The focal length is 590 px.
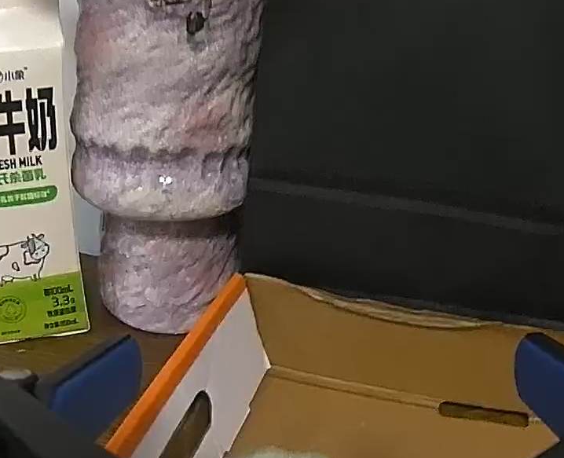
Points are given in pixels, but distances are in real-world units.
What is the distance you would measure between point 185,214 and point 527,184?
8.02 inches

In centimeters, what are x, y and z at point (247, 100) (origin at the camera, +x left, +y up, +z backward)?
(2.2, 7.9, -35.7)

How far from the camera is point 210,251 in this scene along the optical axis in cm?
39.8

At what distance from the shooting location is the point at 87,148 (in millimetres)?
357

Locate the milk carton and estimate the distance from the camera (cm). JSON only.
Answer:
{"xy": [23, 158], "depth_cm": 33.5}

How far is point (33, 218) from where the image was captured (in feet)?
1.160

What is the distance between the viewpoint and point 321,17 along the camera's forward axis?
0.305 m

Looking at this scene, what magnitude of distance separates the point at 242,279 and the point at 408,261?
99 millimetres

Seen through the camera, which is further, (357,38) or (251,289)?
(251,289)

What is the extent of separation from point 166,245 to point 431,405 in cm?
20.1

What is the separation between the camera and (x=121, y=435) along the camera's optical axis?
22.3 cm

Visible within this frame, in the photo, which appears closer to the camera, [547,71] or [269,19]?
[547,71]

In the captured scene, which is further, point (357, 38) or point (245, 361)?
point (245, 361)

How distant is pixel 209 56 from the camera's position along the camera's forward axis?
1.075ft

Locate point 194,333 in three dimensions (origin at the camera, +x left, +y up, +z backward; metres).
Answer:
(0.045, -0.053, -0.293)

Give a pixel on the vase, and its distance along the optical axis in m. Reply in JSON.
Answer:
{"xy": [164, 150], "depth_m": 0.339}

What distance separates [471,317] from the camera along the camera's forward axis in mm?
333

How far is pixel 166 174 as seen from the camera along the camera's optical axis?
1.143 ft

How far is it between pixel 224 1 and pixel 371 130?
11.3cm
